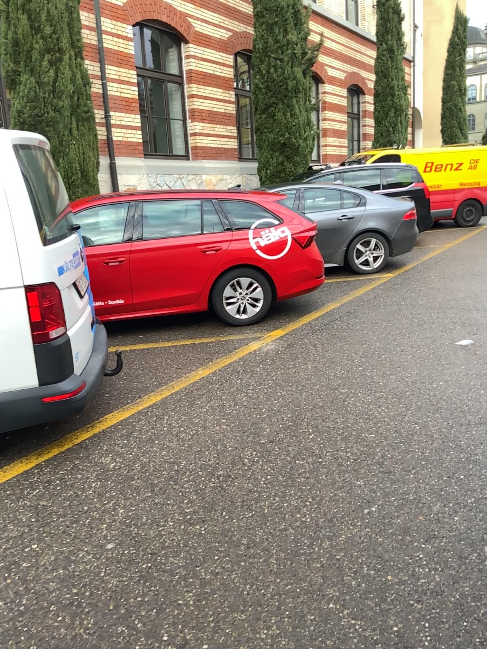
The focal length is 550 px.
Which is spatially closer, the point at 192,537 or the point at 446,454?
the point at 192,537

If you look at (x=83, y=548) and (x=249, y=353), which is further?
(x=249, y=353)

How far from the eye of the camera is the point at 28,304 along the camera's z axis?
291 cm

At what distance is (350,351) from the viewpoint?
192 inches

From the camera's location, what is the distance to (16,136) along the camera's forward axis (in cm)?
293

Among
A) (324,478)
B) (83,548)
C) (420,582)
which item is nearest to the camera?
(420,582)

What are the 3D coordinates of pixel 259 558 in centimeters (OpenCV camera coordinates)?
(7, 97, 230)

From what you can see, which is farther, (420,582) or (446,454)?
(446,454)

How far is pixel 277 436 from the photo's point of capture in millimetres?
3357

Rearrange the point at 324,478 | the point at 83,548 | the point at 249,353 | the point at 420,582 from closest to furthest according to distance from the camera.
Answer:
the point at 420,582 < the point at 83,548 < the point at 324,478 < the point at 249,353

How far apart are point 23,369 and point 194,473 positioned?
108cm

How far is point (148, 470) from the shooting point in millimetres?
3050

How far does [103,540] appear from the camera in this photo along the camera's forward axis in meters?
2.48

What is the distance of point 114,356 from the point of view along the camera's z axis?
4.98 m

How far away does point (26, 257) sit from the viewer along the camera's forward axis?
9.46 feet

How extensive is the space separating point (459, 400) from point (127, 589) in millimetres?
2498

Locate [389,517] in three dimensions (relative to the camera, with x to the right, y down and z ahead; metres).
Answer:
(0.66, 0.88, 2.52)

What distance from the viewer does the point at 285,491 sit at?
277 cm

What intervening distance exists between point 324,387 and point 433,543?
6.00 feet

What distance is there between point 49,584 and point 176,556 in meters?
0.51

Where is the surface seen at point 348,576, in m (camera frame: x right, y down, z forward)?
(0.41, 0.99, 2.17)

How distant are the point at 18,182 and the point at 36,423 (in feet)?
5.24

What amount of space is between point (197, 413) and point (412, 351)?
2062 millimetres
